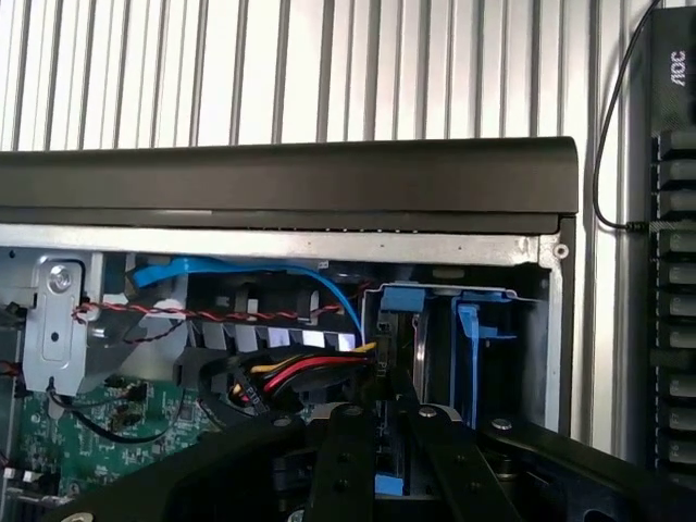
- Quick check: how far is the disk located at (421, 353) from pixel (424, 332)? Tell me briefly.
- I'd say 10 mm.
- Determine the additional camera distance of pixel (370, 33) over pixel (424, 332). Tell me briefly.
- Looks like 172 mm.
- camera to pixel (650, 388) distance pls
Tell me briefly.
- 270 mm, roughly.
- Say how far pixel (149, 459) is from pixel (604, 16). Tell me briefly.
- Best guess: 494 mm.
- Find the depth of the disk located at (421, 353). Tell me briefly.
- Depth: 176 mm.
